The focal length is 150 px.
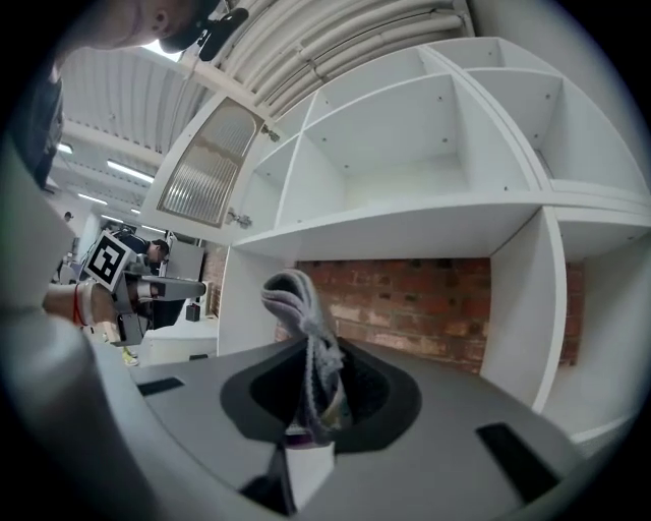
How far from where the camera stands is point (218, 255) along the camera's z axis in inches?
61.00

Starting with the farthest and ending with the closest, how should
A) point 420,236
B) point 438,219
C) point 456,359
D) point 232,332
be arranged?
point 232,332 > point 456,359 > point 420,236 > point 438,219

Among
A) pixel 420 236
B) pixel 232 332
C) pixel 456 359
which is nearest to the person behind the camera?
pixel 420 236

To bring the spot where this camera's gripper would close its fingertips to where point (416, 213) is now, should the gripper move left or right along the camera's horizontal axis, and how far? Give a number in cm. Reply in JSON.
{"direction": "right", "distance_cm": 11.0}

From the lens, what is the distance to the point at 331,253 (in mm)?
425

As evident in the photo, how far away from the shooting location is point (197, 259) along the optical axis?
72.36 inches

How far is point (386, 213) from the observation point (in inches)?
6.77

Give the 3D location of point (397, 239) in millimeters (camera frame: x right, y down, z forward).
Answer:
(120, -37, 249)

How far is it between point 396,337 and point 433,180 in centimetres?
46.9

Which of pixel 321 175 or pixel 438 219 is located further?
pixel 321 175

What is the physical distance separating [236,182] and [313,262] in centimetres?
43.5

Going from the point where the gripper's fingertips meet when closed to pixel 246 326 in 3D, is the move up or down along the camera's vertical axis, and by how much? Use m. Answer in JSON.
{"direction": "down", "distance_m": 0.190}

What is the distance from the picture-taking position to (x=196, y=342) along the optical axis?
0.711 m

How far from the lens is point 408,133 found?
12.33 inches

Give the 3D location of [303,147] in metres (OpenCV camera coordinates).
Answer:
(-0.065, -0.313, 0.360)

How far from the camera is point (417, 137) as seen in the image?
0.317 metres

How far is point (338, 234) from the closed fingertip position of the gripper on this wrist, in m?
0.186

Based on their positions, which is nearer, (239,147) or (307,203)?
(307,203)

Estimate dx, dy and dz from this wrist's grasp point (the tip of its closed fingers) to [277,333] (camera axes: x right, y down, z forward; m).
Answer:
(-0.224, 0.279, 0.544)

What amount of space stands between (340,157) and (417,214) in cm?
40.6

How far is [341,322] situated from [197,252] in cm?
236.6

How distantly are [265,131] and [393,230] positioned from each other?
29.42 inches

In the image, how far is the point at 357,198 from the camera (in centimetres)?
50.2

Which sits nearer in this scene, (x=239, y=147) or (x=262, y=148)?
(x=239, y=147)

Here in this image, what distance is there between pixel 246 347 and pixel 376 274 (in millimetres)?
548

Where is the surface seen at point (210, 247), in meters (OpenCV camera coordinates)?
(-1.695, -0.196, 1.898)

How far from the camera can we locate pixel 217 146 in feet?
1.336
